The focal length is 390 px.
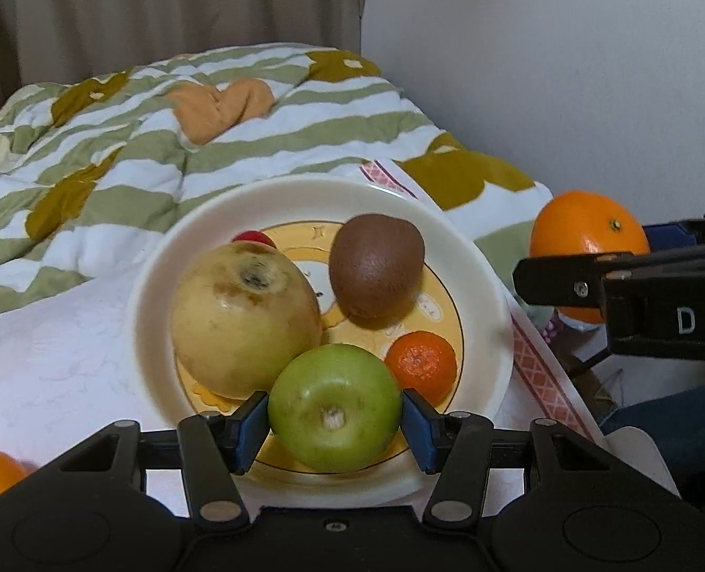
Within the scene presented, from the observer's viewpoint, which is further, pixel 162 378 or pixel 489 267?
pixel 489 267

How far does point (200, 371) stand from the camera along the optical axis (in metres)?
0.155

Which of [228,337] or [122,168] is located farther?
[122,168]

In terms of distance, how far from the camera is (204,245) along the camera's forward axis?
0.731 feet

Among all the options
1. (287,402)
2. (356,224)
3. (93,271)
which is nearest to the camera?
(287,402)

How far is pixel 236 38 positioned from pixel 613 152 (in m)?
1.133

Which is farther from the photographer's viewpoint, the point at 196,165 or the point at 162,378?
the point at 196,165

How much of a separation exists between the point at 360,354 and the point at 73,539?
11.1cm

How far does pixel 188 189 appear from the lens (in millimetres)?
573

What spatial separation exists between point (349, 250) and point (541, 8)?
0.696m

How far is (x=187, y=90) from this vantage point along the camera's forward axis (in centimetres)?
66.9

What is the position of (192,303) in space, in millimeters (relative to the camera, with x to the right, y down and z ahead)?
(-65, 6, 150)

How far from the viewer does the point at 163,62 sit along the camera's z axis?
86.7cm

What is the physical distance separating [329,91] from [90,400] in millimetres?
764

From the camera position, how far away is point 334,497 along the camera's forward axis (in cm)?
13.5

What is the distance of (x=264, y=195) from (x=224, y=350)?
0.127 metres

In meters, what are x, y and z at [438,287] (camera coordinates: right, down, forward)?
(0.053, 0.001, 0.238)

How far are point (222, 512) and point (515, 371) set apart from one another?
198 mm

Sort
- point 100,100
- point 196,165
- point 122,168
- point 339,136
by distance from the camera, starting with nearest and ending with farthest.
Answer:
point 122,168
point 196,165
point 339,136
point 100,100

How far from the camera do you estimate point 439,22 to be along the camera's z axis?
778 millimetres

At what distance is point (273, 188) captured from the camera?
0.802ft

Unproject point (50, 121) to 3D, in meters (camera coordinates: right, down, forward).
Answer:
(-0.710, -0.410, 0.663)

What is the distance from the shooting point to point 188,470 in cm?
7.2
